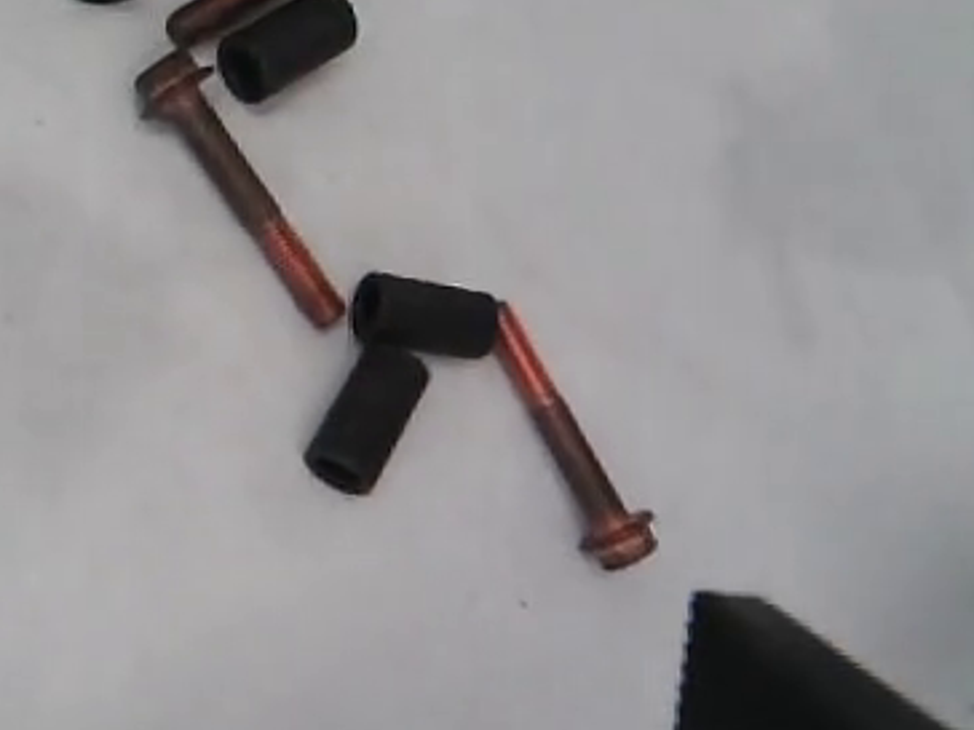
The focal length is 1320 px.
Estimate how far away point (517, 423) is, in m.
0.341
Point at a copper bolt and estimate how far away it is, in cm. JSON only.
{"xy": [622, 538], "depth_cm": 33.4}
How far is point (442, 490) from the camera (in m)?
0.326
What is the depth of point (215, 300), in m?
0.306
